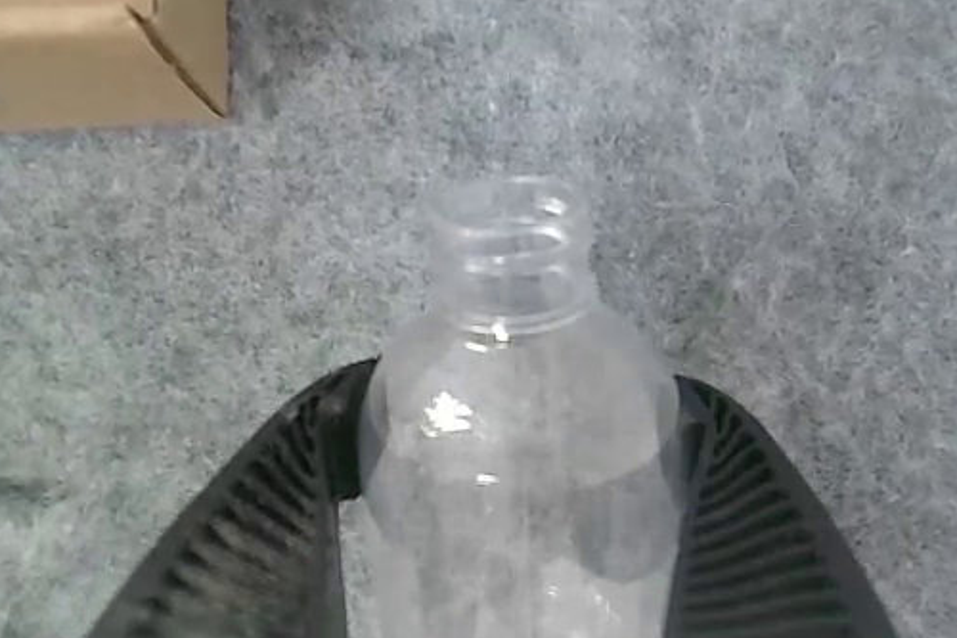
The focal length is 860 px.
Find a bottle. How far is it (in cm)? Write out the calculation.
Location: (523, 478)
Edge pixels: (360, 446), (678, 446)
Size in pixels = 678 - 360 = 318 px
Physical size: about 4.6 cm
Depth = focal length * physical size / size in pixels = 860 * 4.6 / 318 = 12.4 cm
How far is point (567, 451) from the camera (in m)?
0.127
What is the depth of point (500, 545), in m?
0.127
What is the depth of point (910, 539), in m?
0.195
